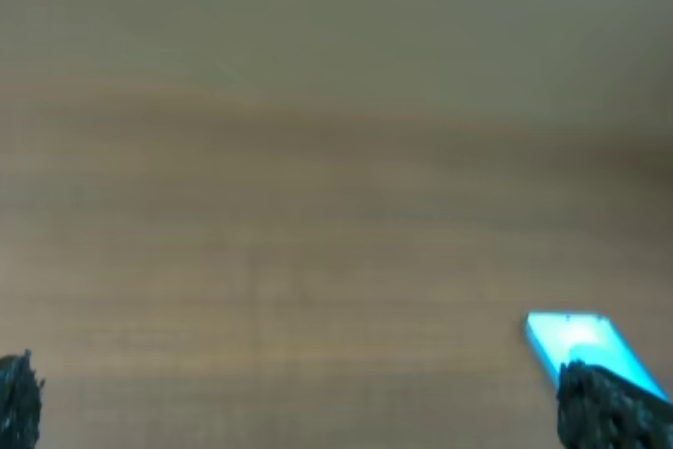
How far back from the lens is the phone at pixel (x=568, y=335) in centimetres? Just the number.
=> 37.9
What's the sideways correction so the jaws line up with the phone at pixel (x=568, y=335) in centimetres? Just the number. Count right as positive.
=> +17.6
